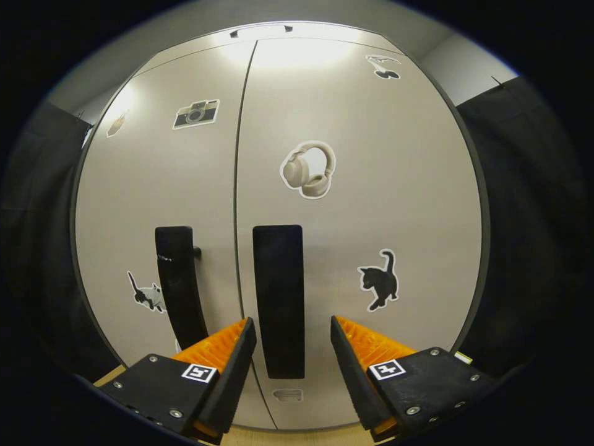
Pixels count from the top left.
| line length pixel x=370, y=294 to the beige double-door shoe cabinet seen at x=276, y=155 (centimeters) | 15.6 |
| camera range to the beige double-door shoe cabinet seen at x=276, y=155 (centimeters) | 15.4 |
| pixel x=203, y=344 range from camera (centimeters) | 9.7 |
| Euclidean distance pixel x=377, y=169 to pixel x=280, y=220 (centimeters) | 9.6 |
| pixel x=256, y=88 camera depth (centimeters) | 15.4 |
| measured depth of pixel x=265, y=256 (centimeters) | 11.9 |
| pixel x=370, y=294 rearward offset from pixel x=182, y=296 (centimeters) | 4.2 |
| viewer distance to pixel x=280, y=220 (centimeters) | 15.3 |
